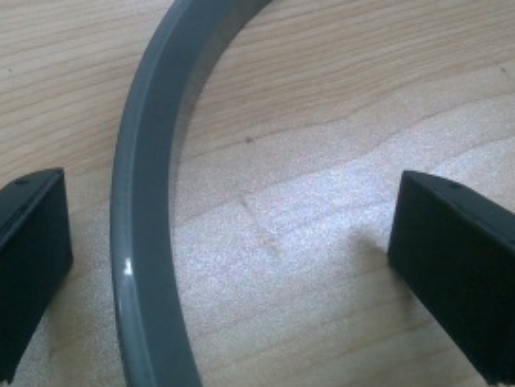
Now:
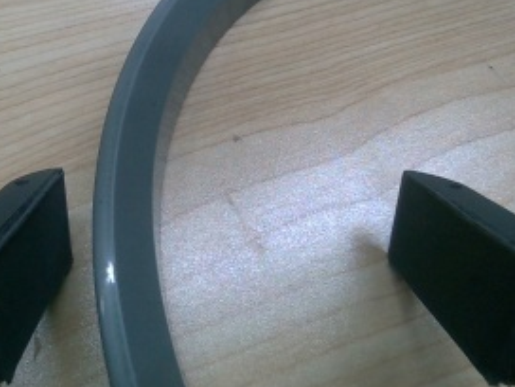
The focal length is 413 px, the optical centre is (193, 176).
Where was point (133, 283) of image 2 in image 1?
[151, 285]
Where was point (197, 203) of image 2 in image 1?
[211, 205]
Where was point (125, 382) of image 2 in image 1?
[146, 384]
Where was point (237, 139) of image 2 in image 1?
[250, 141]
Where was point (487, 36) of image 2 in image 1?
[499, 39]
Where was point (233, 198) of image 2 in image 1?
[247, 200]
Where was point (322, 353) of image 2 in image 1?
[338, 356]
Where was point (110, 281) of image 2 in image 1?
[129, 283]
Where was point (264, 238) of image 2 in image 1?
[277, 240]
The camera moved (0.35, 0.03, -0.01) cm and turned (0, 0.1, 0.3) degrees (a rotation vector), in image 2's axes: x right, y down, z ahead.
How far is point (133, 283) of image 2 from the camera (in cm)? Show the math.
In image 1: (151, 285)
Lens distortion: small
Without the rotation = (151, 285) rotated by (0, -0.1, -0.3) degrees = (151, 285)
Disparity in x = 151 - 133 = 18 px
Pixels from centre = 151 - 193 = -42 px
Depth = (focal length * move right - pixels from centre * move ahead) / disparity = (413 * 0.35 - (-42) * (-0.01)) / 18 = (144.55 - 0.42) / 18 = 144.13 / 18 = 8.0 cm
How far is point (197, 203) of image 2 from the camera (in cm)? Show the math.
In image 1: (211, 205)
Lens distortion: small
Without the rotation = (211, 205) rotated by (0, -0.1, -0.3) degrees = (210, 205)
Disparity in x = 210 - 197 = 13 px
Pixels from centre = 210 - 193 = 17 px
Depth = (focal length * move right - pixels from centre * move ahead) / disparity = (413 * 0.35 - 17 * (-0.01)) / 13 = (144.55 - (-0.17)) / 13 = 144.72 / 13 = 11.1 cm
